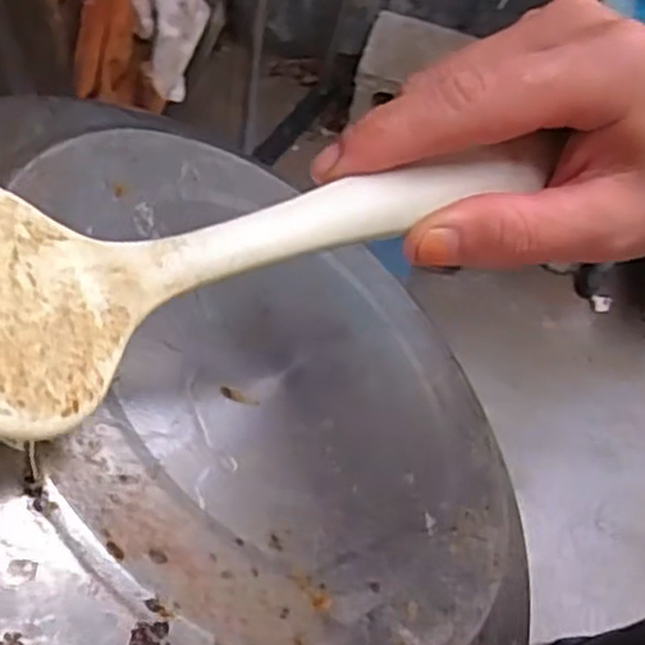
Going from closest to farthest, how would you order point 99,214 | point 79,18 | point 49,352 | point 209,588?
point 49,352 → point 209,588 → point 99,214 → point 79,18

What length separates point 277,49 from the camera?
6.241 feet

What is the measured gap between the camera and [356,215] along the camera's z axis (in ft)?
0.71

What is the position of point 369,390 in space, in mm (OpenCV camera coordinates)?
(17, 25, 297)

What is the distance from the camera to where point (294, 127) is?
68.09 inches

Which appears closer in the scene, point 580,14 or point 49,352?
point 49,352

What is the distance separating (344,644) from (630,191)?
145mm

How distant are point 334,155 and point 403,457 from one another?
0.376ft

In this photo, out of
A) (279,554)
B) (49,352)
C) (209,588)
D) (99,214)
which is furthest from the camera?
(99,214)

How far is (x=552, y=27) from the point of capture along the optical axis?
0.23 m

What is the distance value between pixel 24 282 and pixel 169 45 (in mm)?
1150

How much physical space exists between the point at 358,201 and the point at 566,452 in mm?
1344

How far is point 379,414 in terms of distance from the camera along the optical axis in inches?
11.48

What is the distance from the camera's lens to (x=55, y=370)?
0.17m

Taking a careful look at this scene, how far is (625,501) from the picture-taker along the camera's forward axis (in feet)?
4.75

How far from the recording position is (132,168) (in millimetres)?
277

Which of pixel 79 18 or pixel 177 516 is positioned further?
pixel 79 18

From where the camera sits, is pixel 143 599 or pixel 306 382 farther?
pixel 306 382

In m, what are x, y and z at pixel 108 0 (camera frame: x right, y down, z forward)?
(-0.314, -0.469, 1.209)

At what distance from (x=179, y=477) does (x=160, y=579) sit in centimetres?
3.0

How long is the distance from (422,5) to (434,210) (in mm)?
1746

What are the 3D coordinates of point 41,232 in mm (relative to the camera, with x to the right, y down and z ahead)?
(-64, -21, 187)

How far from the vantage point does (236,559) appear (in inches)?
8.16
